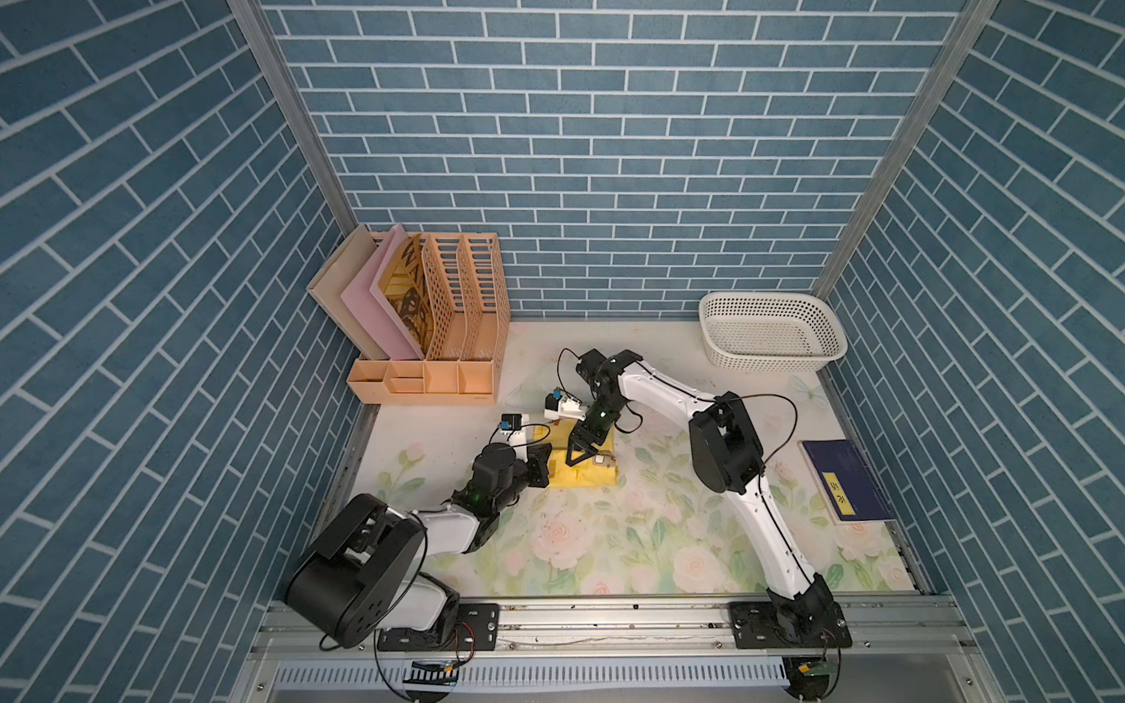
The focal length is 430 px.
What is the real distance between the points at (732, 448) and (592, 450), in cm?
30.0
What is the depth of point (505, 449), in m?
0.724
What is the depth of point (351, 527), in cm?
46.6
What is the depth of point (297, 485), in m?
0.851
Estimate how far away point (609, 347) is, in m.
1.173
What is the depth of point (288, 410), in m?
0.815
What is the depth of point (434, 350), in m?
1.083
